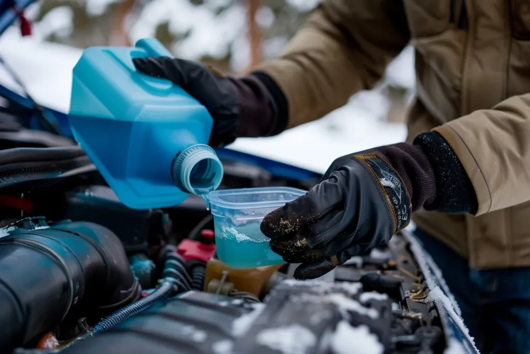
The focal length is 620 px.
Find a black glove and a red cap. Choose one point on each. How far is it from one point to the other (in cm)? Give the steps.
Black glove: pixel (367, 202), depth: about 61.2 cm
Red cap: pixel (195, 250), depth: about 81.0 cm
Difference across the image: about 20.4 cm
Depth difference = 81.0 - 61.2 = 19.8 cm
Straight-line distance = sqrt(difference across the image^2 + depth difference^2) = sqrt(20.4^2 + 19.8^2) = 28.4 cm
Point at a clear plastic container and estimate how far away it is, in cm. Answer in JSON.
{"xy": [247, 224], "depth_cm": 66.4}
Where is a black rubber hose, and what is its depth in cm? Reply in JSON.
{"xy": [133, 309], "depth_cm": 61.0}
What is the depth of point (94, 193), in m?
0.771
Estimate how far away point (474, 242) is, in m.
0.877
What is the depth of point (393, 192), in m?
0.627
